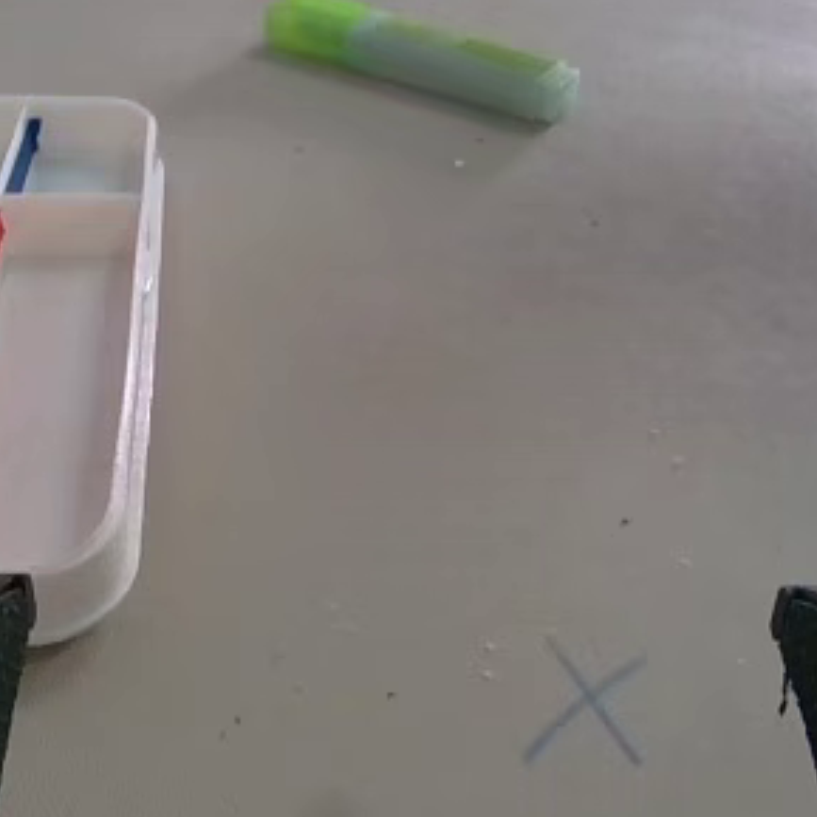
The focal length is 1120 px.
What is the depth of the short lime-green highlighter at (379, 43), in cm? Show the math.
Real span: about 11.4 cm
Edges: (269, 12), (573, 99)
Span in pixels = sqrt((573 - 269)^2 + (99 - 12)^2) = 316 px
Depth = focal length * real span / span in pixels = 1120 * 11.4 / 316 = 40.4 cm
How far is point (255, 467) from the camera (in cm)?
23.5
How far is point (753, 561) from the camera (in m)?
0.222
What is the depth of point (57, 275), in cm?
28.3
